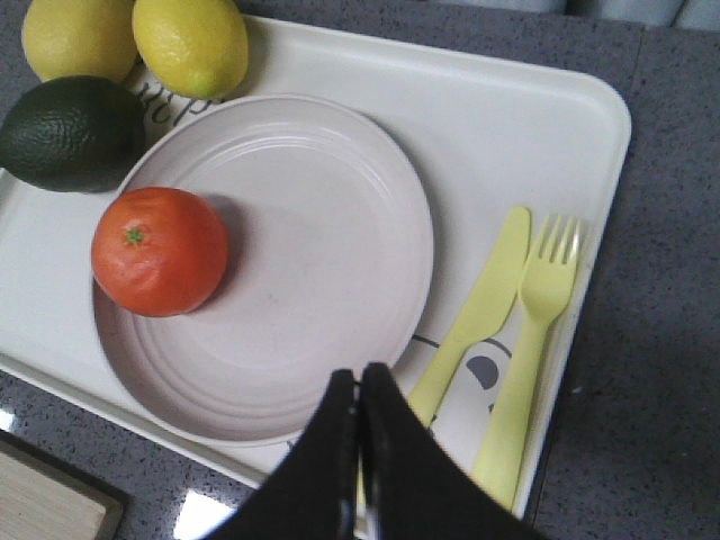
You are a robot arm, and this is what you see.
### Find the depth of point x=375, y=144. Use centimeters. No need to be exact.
33 centimeters.

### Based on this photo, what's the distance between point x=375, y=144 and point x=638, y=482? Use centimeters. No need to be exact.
22 centimeters.

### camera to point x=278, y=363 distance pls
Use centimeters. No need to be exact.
31 centimeters.

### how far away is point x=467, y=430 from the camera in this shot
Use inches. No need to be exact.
11 inches.

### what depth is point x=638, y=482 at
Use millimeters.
256 millimeters.

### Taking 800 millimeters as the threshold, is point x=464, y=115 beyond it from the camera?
No.

